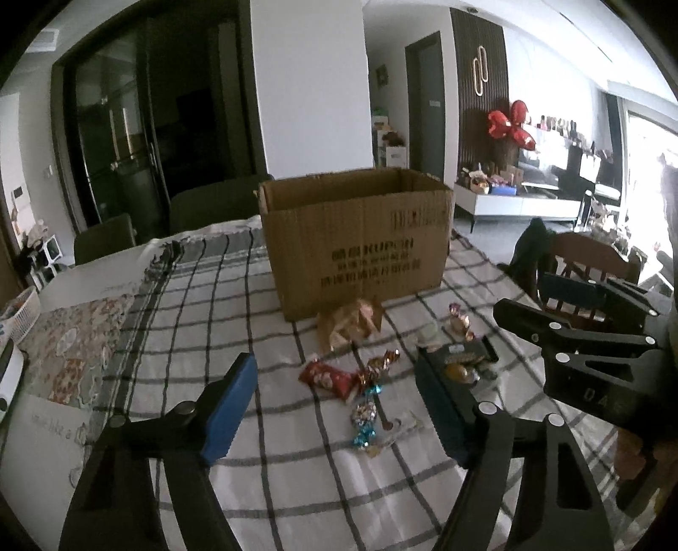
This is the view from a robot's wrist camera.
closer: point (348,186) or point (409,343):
point (409,343)
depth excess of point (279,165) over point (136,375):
101.0 cm
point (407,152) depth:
310.6 cm
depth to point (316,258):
28.2 cm
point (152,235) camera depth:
144.7 cm
